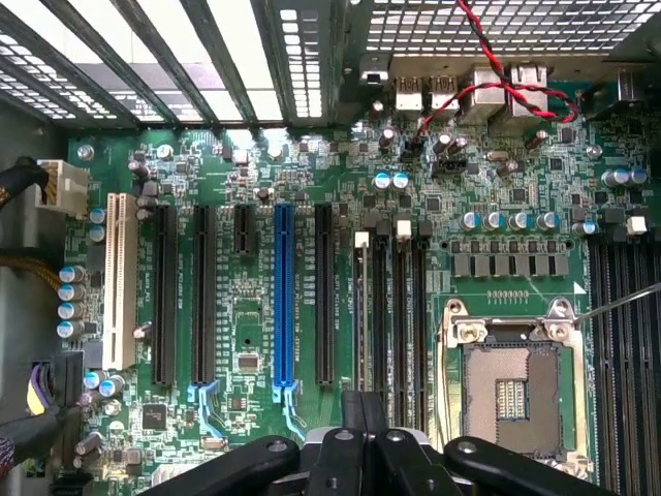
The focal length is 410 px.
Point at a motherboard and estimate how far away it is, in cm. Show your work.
Position in the image: (260, 274)
Edges: (62, 312), (590, 296)
Apparent size = √((590 - 62)² + (312 - 296)²) = 528 px
True size ≈ 26.9 cm
Distance from the camera = focal length · true size / apparent size = 410 · 26.9 / 528 = 20.9 cm
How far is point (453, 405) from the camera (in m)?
0.21
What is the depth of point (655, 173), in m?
0.22
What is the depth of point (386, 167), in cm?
21.5
